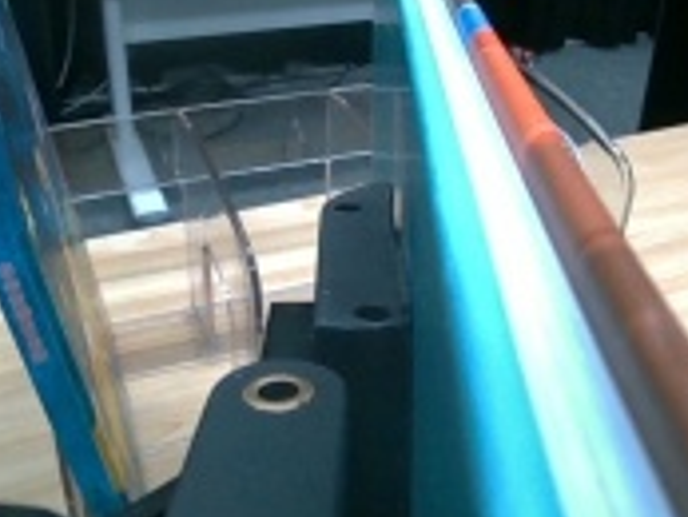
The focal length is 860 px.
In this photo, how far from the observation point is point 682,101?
64.45 inches

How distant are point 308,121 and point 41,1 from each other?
1255mm

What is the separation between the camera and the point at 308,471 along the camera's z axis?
0.069 m

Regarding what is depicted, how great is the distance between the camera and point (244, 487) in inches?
2.63

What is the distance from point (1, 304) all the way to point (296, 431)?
0.451 feet

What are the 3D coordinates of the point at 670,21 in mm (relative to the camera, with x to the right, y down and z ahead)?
(597, -434, 1547)

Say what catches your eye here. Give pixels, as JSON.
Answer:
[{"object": "blue-green back cover", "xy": [455, 387]}]

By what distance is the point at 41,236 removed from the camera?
21.0 cm

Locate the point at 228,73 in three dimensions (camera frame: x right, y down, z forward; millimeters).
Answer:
(-306, -493, 2271)

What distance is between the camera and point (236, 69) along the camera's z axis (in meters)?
2.281

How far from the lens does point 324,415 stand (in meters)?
0.075

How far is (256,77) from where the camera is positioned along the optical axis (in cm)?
225.7

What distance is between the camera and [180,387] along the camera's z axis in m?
0.436
